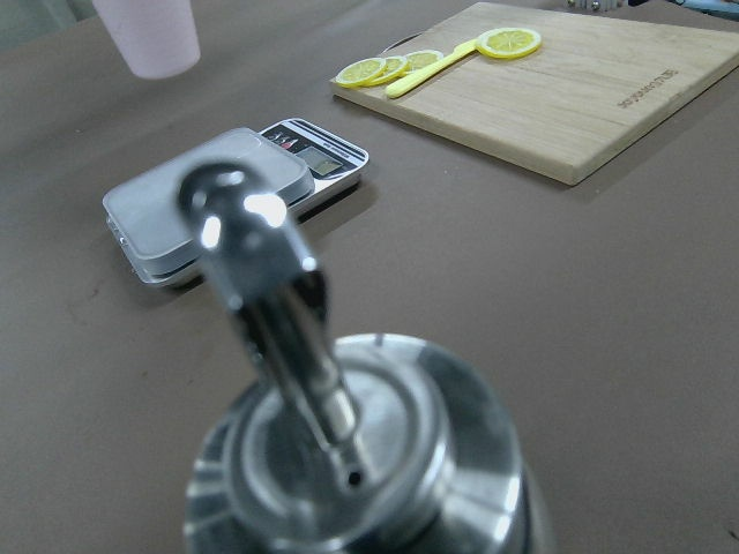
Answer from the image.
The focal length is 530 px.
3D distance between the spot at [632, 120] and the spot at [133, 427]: 39.9 centimetres.
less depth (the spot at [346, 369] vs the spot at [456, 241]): The spot at [346, 369].
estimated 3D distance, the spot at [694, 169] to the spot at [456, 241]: 17.0 centimetres.
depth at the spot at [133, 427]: 31.2 centimetres.
